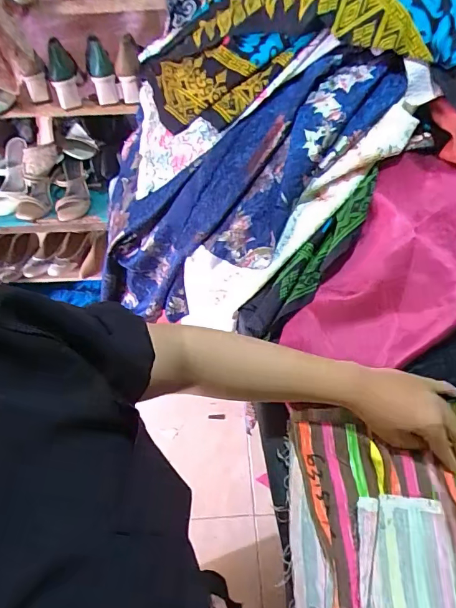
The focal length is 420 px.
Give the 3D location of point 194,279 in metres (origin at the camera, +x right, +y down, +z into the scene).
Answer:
(-0.054, -0.040, 0.684)

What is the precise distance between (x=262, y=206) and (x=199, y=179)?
135 millimetres

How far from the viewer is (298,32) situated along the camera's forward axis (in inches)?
22.95

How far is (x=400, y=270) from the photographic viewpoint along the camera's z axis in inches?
20.39

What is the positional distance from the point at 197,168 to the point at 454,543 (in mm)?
571

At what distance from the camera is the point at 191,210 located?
0.653 metres

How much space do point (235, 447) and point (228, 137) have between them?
1034 millimetres

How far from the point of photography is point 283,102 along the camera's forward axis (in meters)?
0.589

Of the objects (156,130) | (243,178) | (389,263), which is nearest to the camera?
(389,263)

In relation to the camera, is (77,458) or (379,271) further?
(379,271)

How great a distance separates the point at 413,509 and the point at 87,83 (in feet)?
4.108

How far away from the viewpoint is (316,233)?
563mm

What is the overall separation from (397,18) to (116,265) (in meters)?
0.595

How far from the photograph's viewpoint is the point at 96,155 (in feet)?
4.080

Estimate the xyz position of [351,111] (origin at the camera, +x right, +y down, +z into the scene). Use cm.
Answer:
(16.1, -25.0, 55.0)

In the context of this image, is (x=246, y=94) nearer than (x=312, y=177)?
No

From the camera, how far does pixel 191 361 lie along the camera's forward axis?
1.427 ft

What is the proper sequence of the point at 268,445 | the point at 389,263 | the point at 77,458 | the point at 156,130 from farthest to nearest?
the point at 156,130
the point at 389,263
the point at 268,445
the point at 77,458

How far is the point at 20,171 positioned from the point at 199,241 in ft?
2.650

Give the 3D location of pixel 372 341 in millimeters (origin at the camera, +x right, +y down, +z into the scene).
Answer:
(172, 44, 504)

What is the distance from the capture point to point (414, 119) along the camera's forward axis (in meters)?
0.554

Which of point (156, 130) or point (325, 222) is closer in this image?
point (325, 222)

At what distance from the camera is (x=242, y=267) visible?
595 mm
